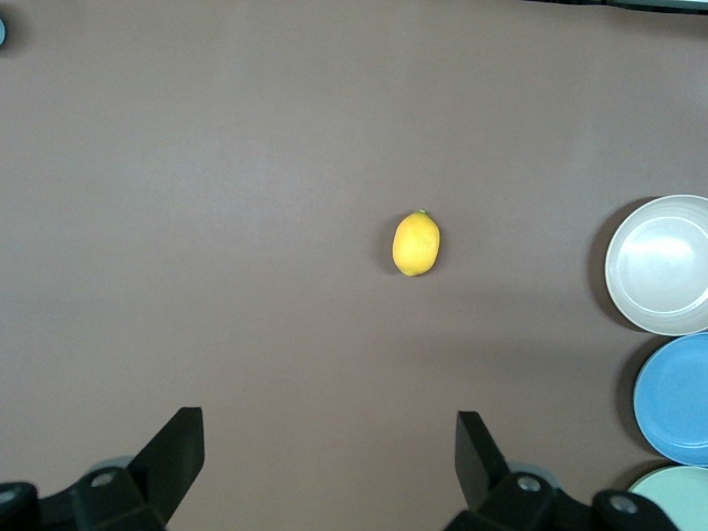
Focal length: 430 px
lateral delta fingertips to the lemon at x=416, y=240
right by 8.8 cm
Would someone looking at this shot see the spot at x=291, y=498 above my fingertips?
no
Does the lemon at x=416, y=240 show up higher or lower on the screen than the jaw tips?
higher
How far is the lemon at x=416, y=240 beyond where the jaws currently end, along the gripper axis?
about 41.3 cm
